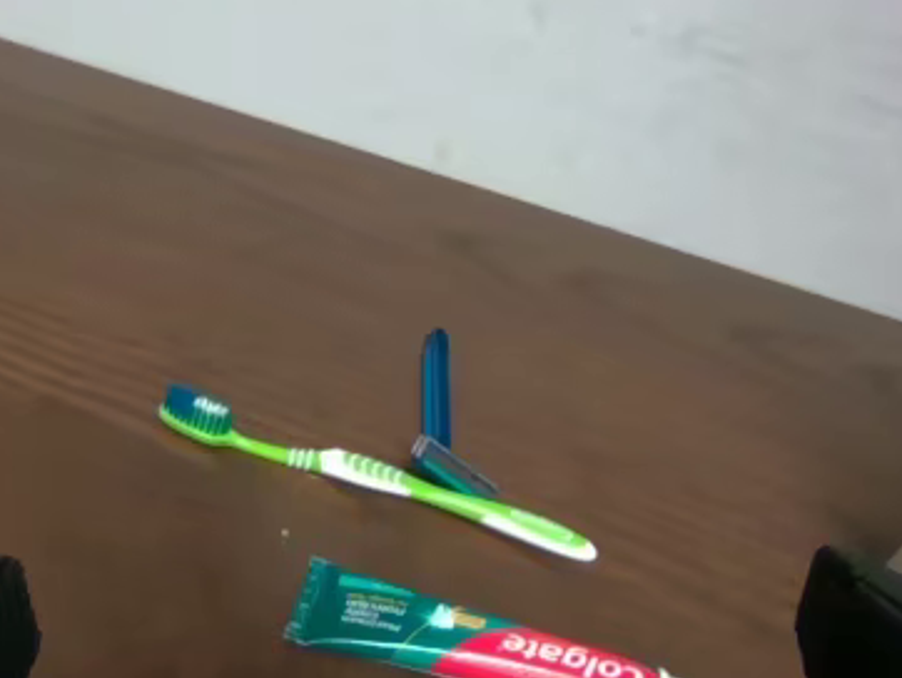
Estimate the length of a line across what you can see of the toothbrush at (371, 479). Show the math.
True size ~ 18.4 cm
Endpoints: (164, 403), (590, 560)
Apparent size = sqrt((590 - 164)**2 + (560 - 403)**2) = 454 px
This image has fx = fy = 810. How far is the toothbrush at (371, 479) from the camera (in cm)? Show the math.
Depth = focal length * true size / apparent size = 810 * 18.4 / 454 = 32.8 cm
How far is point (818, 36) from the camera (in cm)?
52.1
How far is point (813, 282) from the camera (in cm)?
60.7
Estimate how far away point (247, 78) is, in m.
0.609
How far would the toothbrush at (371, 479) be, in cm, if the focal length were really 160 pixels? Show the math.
Depth = focal length * true size / apparent size = 160 * 18.4 / 454 = 6.5 cm
